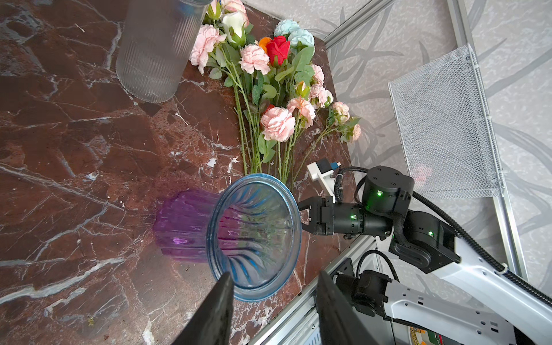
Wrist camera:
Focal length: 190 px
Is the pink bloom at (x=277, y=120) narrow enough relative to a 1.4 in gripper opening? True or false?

False

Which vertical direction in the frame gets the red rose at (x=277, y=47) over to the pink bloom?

Down

